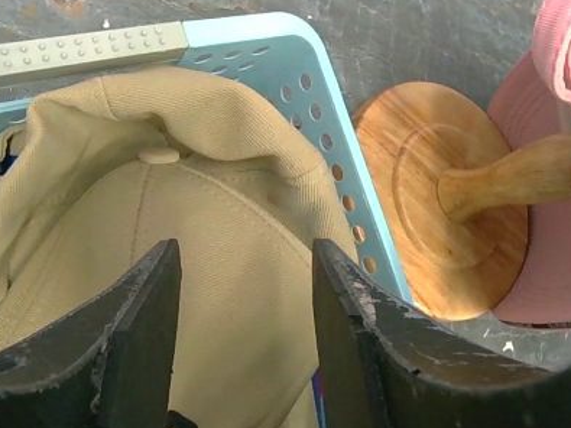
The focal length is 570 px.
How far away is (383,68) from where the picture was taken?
0.384m

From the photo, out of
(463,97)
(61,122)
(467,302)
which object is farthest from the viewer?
(463,97)

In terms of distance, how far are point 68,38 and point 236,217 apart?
8.9 centimetres

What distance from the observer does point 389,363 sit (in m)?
0.073

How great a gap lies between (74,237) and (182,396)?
2.87 inches

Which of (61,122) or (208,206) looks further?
(208,206)

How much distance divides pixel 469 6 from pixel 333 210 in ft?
1.013

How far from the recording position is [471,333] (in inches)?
15.15

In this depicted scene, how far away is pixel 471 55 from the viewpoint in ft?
1.424

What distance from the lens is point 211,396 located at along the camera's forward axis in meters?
0.214

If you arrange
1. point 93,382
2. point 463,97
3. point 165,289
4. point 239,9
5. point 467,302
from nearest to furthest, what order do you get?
point 93,382
point 165,289
point 239,9
point 467,302
point 463,97

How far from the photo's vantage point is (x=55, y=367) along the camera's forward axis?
0.231ft

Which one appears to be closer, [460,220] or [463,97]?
[460,220]

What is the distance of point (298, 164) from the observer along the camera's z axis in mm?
206

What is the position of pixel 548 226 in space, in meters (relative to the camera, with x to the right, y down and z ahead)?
(0.174, 0.008, 0.383)

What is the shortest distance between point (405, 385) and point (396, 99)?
12.28 inches

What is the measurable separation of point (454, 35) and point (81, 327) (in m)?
0.405

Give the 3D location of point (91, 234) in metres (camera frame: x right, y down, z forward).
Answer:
(-0.075, 0.008, 0.216)

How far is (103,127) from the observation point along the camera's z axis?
0.197 meters

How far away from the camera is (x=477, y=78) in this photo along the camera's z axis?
43.2 cm

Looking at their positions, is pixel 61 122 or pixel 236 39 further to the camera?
pixel 236 39

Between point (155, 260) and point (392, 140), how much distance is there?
0.248m

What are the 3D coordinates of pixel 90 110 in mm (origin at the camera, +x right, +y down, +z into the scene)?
(-67, -35, 187)
